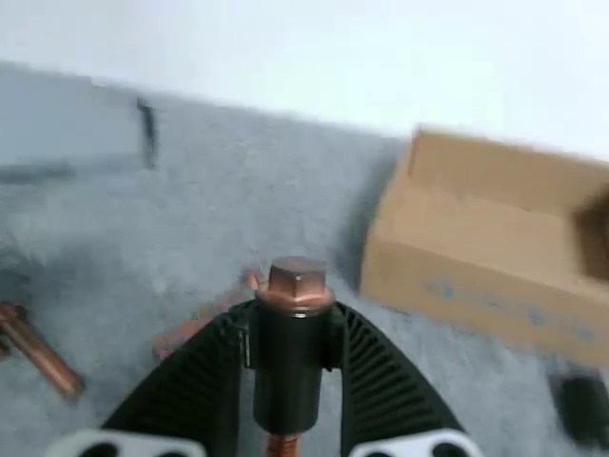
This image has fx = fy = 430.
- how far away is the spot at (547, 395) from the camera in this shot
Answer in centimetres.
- 21.2 centimeters
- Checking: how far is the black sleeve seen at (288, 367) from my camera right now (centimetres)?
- 11.1 centimeters
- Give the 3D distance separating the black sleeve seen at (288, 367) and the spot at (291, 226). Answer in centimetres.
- 20.6 centimeters
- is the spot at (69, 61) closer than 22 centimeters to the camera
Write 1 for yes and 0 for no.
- 0
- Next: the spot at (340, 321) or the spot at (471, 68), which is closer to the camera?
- the spot at (340, 321)
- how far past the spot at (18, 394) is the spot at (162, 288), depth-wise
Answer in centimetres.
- 5.8 centimeters
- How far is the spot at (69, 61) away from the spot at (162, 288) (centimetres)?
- 42.0 centimeters
